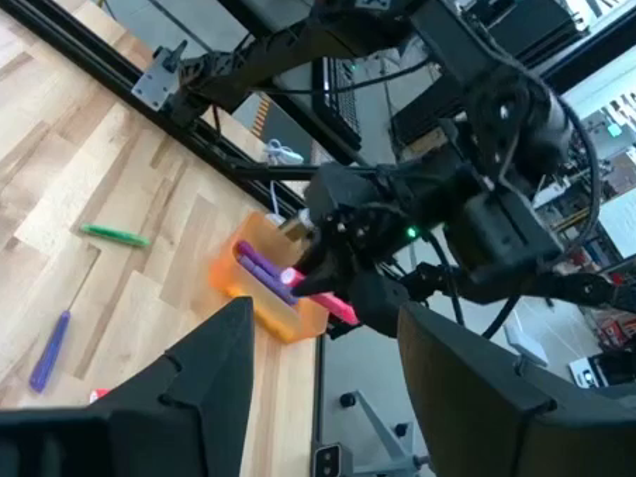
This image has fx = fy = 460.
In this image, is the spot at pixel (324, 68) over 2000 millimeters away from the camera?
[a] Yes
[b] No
b
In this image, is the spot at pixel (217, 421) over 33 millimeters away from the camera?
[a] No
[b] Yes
b
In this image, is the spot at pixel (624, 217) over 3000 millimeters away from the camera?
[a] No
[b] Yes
b
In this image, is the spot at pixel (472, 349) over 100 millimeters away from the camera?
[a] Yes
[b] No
b
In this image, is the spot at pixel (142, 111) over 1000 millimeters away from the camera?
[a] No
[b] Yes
a
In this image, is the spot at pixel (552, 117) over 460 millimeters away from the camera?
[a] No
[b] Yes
a
